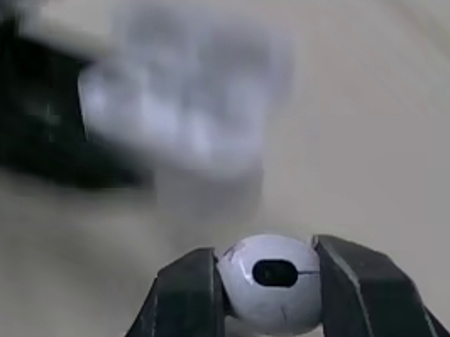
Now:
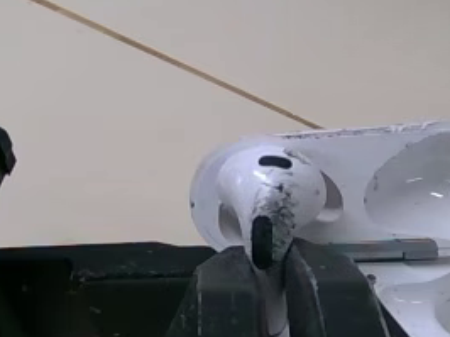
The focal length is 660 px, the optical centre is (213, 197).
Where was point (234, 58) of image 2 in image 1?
out of view
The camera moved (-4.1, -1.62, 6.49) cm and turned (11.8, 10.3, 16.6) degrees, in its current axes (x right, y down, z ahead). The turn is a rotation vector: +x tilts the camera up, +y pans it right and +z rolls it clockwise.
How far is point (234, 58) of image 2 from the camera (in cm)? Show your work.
Match in image 1: out of view, so can't triangulate
Estimated depth ≈ 39.4 cm
